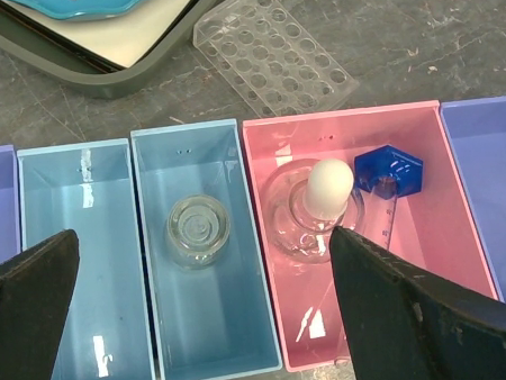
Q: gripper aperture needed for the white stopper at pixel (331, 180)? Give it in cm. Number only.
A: 2.6
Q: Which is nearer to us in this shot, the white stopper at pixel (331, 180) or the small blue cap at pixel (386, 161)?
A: white stopper
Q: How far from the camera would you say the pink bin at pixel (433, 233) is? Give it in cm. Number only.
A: 34.7
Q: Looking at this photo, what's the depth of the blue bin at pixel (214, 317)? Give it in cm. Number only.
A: 34.1
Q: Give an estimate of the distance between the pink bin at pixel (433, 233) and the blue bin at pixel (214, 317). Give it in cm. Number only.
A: 18.5
